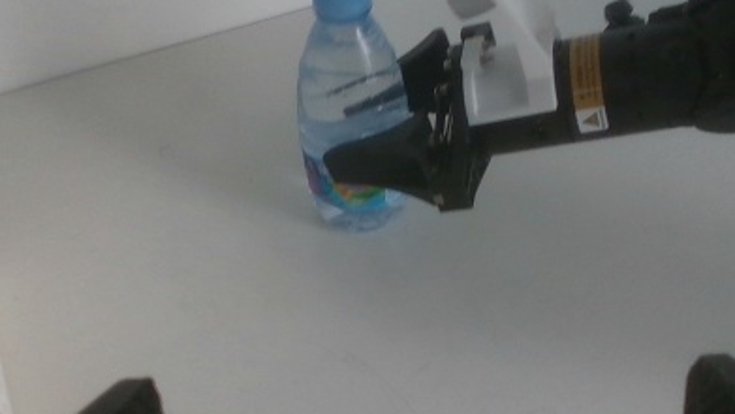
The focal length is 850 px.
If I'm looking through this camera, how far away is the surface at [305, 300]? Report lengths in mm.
509 millimeters
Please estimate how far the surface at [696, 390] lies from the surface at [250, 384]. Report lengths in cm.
38.4 centimeters
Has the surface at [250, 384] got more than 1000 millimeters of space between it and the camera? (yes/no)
no
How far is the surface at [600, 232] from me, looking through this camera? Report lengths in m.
0.525 meters
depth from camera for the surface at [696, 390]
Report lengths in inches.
4.4 inches
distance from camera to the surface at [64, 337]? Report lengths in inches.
19.9 inches
